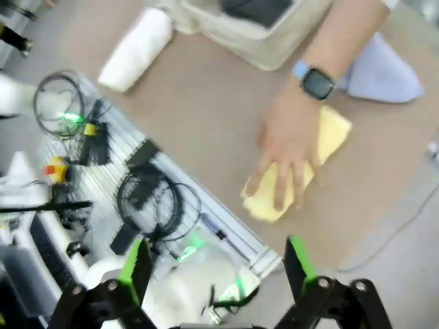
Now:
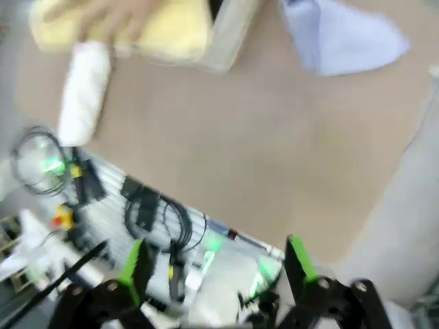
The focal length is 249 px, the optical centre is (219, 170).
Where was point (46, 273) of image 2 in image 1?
[10, 223]
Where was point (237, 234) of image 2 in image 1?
[226, 237]
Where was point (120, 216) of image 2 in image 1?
[114, 186]
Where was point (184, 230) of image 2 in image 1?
[174, 219]
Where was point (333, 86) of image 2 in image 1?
[358, 107]
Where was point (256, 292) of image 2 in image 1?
[225, 301]
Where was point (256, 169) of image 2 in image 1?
hidden
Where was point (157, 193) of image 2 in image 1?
[162, 173]
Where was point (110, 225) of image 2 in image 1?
[100, 194]
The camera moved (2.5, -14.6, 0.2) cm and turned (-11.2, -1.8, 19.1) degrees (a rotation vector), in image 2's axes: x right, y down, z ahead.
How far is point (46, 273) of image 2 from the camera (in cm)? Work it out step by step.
Match in image 1: (10, 223)
Lens distortion: too large to triangulate
Depth by eye ~ 103.9 cm
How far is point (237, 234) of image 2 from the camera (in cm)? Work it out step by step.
Match in image 1: (226, 237)
Lens distortion: small
With the camera's turn undone = (226, 237) rotated by (11.2, 1.8, -19.1) degrees = (246, 181)
Shift in y = 181 - 234 = -53 px
Pixels from centre = 181 - 170 = 11 px
Depth = (focal length * move down - pixels from centre * move ahead) / shift = (249 * (-14.6) - 11 * 0.2) / (-53) = (-3635.4 - 2.2) / (-53) = -3637.6 / (-53) = 68.6 cm
